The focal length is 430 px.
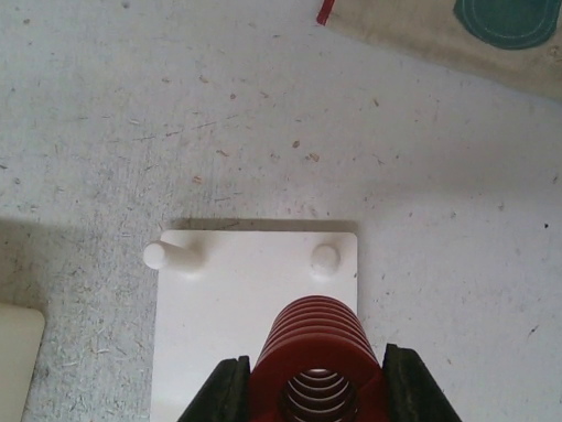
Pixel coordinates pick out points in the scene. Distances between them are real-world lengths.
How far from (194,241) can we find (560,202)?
0.234m

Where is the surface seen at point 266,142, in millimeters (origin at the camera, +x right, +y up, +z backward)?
(-9, 45, -286)

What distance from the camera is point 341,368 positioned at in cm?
8.6

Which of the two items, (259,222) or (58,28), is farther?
(58,28)

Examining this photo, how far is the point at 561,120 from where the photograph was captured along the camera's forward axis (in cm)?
27.3

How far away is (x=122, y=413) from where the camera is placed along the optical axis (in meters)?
0.262

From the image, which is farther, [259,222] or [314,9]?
[314,9]

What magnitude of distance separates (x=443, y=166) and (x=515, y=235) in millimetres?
63

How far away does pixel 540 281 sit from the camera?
0.258 m

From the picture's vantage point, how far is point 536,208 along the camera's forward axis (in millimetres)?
265

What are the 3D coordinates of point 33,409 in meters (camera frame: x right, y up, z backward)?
(-0.153, -0.123, -0.267)

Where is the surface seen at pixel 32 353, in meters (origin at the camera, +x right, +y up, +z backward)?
(-0.152, -0.087, -0.265)

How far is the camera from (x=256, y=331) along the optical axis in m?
0.255

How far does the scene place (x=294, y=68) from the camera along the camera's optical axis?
29.4cm

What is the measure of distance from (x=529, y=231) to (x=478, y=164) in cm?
5.4

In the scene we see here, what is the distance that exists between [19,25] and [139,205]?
0.159 meters

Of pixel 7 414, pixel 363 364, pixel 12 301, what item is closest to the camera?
pixel 363 364

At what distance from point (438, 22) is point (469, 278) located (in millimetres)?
169

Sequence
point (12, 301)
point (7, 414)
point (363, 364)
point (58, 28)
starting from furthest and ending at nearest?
point (58, 28) → point (12, 301) → point (7, 414) → point (363, 364)

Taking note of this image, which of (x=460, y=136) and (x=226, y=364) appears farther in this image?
(x=460, y=136)

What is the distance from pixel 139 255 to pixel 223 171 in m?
0.076

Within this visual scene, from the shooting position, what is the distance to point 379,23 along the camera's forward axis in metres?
0.283

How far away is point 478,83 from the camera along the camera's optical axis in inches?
11.07
